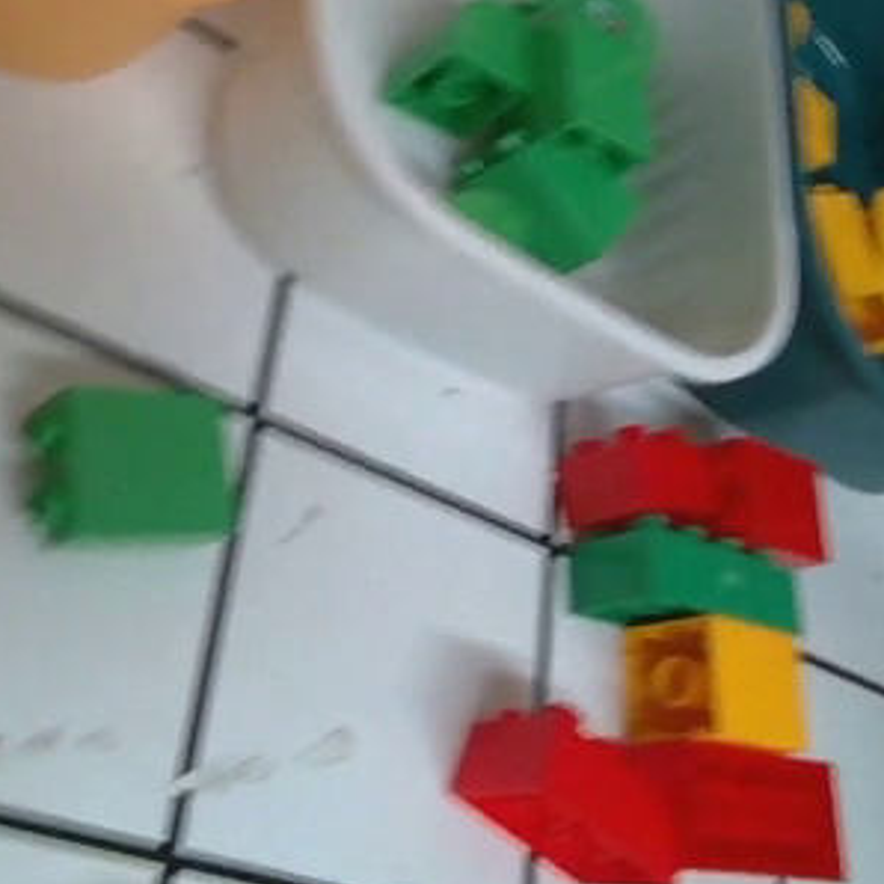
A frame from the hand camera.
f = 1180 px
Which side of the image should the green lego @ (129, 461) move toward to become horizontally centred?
Right
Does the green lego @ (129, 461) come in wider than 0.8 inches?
Yes
